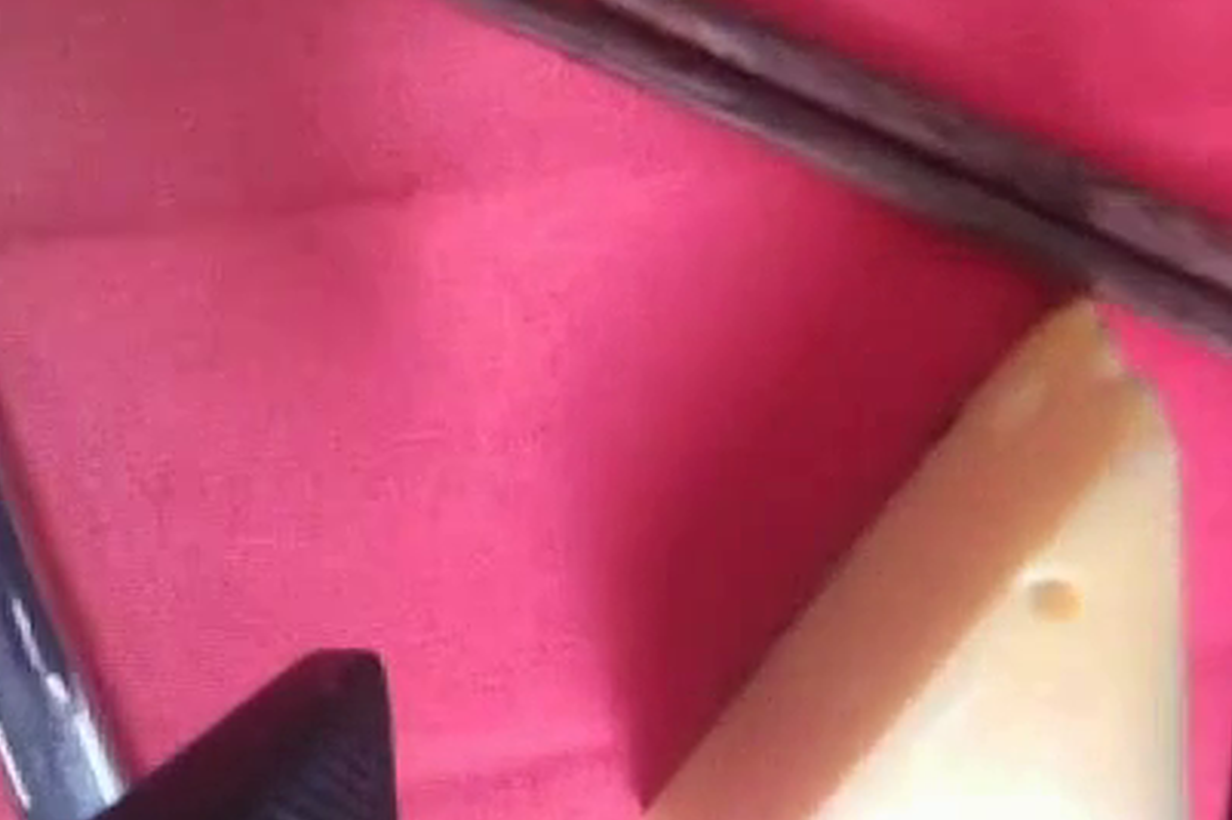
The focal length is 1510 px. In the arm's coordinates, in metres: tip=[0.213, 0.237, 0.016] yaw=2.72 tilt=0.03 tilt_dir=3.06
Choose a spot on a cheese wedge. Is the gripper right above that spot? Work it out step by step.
Cheese wedge: at (969, 806)
Going straight down, the gripper lands at: (828, 766)
Offset right in the image ≈ 0.010 m
Offset up in the image ≈ -0.001 m
Image right, in the arm's axes = (cos(yaw), sin(yaw)) = (cos(2.72), sin(2.72)) = (-0.912, 0.409)
Image up, in the arm's axes = (-sin(yaw), cos(yaw)) = (-0.409, -0.912)
Move = offset right × image right + offset up × image up = 0.010 × (-0.912, 0.409) + (-0.001) × (-0.409, -0.912) = (-0.009, 0.005) m
Goal = tip + move = (0.213, 0.237) + (-0.009, 0.005) = (0.204, 0.242) m
Length of the move = √((-0.009)² + 0.005²) = 0.010 m
Lined up (within 0.02 m)? 0.010 < 0.02, so yes
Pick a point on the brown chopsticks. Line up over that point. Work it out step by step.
Brown chopsticks: at (1061, 216)
Going straight down, the gripper lands at: (828, 766)
Offset right in the image ≈ 0.021 m
Offset up in the image ≈ 0.038 m
Image right, in the arm's axes = (cos(yaw), sin(yaw)) = (cos(2.72), sin(2.72)) = (-0.912, 0.409)
Image up, in the arm's axes = (-sin(yaw), cos(yaw)) = (-0.409, -0.912)
Move = offset right × image right + offset up × image up = 0.021 × (-0.912, 0.409) + 0.038 × (-0.409, -0.912) = (-0.035, -0.026) m
Goal = tip + move = (0.213, 0.237) + (-0.035, -0.026) = (0.178, 0.211) m
Length of the move = √((-0.035)² + (-0.026)²) = 0.044 m
Lined up to begin with (within 0.02 m)? 0.044 ≥ 0.02, so no
